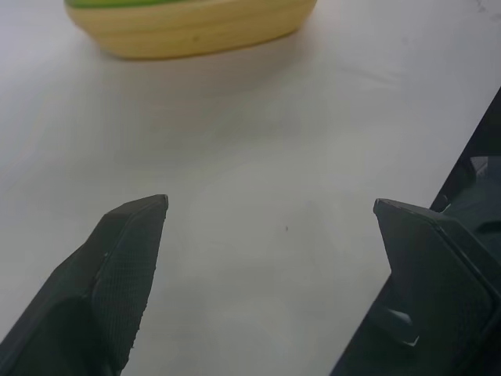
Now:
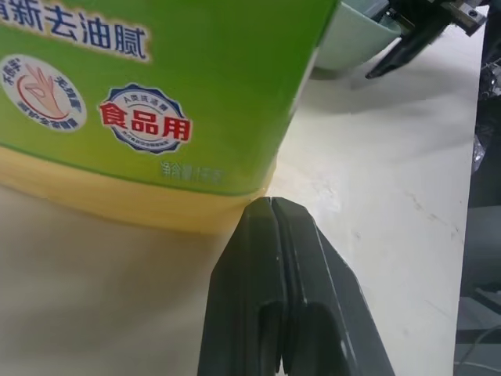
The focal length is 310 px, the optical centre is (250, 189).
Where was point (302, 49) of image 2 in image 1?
out of view
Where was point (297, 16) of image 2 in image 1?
out of view
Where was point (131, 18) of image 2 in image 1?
out of view
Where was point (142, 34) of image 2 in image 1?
out of view
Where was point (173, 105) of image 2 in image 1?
out of view
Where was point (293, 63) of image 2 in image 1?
out of view
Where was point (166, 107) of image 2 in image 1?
out of view
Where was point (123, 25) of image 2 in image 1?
out of view
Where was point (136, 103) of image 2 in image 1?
out of view
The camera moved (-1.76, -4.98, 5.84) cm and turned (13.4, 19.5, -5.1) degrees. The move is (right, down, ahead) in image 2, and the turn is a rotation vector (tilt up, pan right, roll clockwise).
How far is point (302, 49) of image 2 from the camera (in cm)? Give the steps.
Same point in image 1: out of view, so can't triangulate
Estimated depth: about 6.5 cm
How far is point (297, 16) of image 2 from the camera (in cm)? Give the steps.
Same point in image 1: out of view, so can't triangulate
Estimated depth: about 6.0 cm
